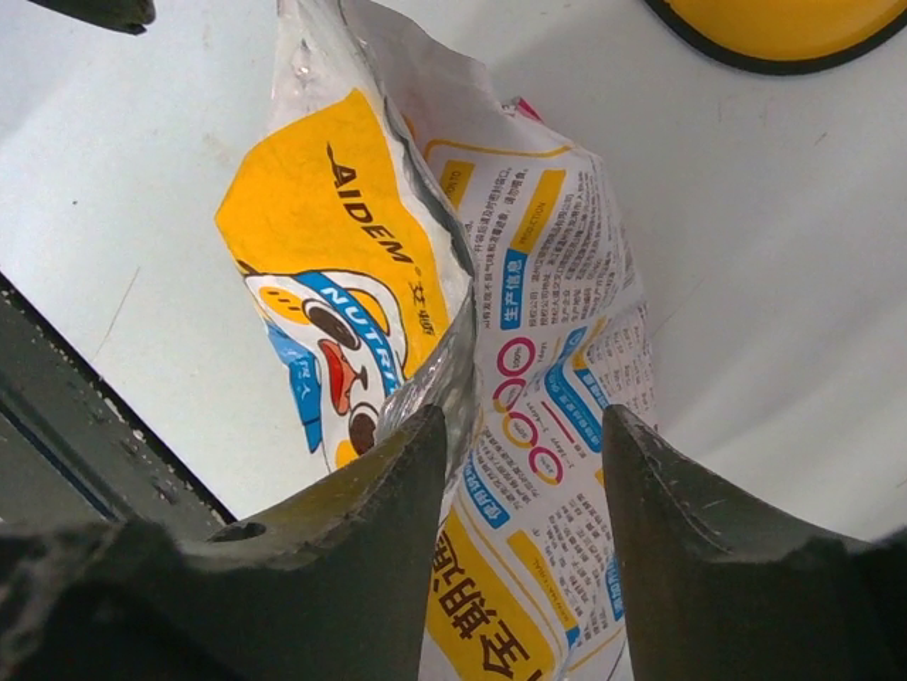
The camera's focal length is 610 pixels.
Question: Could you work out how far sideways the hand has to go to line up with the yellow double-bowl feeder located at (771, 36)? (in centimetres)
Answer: Right 14.8 centimetres

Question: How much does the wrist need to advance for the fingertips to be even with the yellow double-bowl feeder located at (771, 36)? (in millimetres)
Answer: Approximately 287 millimetres

